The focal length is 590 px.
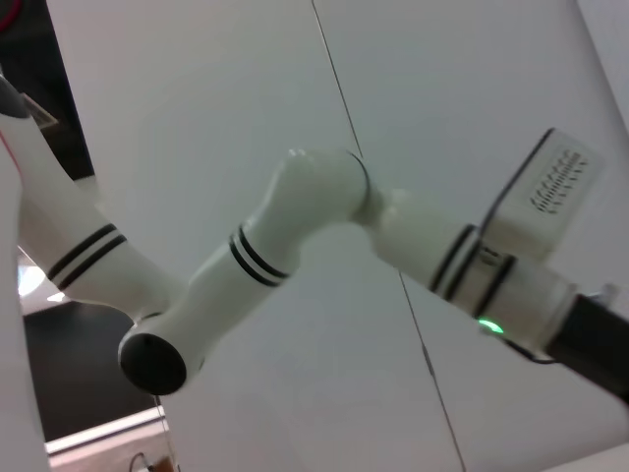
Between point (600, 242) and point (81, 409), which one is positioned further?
point (81, 409)

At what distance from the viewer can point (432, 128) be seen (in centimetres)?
93.3

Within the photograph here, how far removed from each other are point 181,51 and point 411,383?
627 millimetres

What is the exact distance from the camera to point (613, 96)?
0.941 meters

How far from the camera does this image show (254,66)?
0.948 meters

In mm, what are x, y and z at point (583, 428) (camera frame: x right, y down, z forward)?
(379, 275, 870)

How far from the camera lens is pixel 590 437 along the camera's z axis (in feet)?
2.848

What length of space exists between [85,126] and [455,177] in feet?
1.918

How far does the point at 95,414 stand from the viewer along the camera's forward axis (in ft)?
10.936

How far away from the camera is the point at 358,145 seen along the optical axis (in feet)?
3.040

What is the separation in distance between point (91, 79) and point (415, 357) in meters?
0.667

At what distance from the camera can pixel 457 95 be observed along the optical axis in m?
0.942

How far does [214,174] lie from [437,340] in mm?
422

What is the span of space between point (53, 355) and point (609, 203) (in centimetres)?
320.7

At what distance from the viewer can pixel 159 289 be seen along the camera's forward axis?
1.851ft

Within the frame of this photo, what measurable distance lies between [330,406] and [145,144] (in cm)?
49.0

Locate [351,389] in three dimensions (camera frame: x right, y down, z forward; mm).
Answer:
(44, 224, 881)

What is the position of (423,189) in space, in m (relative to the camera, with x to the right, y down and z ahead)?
(0.157, -0.076, 0.919)

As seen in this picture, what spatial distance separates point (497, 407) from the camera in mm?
875

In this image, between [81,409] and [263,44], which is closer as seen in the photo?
[263,44]

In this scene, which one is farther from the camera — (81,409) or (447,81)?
(81,409)
